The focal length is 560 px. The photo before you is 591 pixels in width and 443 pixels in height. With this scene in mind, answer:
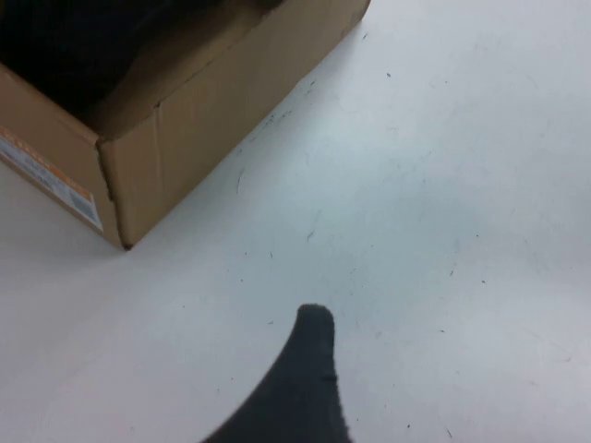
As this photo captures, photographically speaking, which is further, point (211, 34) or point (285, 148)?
point (285, 148)

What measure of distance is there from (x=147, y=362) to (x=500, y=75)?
1.297ft

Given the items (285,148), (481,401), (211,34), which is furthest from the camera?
(285,148)

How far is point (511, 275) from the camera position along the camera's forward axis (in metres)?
0.422

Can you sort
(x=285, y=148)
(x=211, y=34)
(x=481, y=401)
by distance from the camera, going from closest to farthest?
(x=211, y=34) → (x=481, y=401) → (x=285, y=148)

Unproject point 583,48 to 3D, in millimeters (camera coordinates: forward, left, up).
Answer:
(549, -283, 181)

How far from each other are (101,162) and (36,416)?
6.35 inches

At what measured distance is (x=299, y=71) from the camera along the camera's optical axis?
453 mm

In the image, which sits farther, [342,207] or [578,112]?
[578,112]

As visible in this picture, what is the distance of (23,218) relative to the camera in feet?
1.280

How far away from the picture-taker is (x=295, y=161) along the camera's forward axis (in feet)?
1.449

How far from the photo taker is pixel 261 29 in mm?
334

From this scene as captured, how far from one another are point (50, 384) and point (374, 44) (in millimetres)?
383

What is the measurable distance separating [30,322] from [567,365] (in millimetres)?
361

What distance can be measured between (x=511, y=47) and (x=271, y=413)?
54.3 centimetres

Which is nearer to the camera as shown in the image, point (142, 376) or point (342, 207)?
point (142, 376)

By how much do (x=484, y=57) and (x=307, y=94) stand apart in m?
0.179

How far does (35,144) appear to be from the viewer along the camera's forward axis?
32.7cm

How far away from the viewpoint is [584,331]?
0.408 m

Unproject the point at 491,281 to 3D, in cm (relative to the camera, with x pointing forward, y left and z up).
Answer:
(41.7, -14.8, -3.5)

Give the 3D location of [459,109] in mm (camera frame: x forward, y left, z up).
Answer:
(491, -146, 109)

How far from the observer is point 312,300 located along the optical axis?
15.40 inches

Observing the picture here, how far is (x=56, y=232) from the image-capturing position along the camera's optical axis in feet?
1.275
